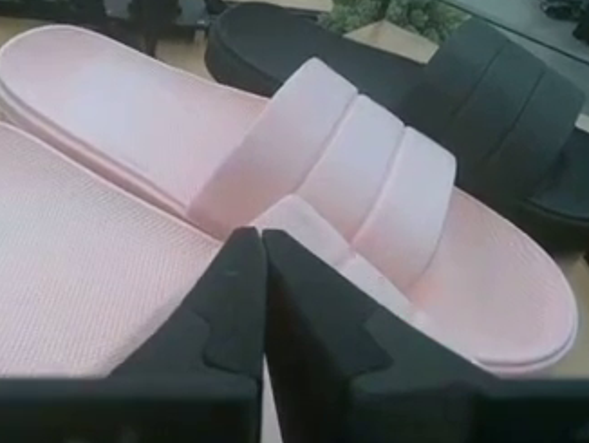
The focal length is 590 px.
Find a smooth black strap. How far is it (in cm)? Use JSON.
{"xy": [494, 105], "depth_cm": 25.9}
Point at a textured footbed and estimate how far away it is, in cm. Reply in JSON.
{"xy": [149, 123], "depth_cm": 22.4}
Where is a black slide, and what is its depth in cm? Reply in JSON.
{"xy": [586, 192], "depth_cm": 24.8}
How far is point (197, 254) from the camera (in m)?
0.18
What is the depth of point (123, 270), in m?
0.17
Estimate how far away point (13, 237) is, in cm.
17.4
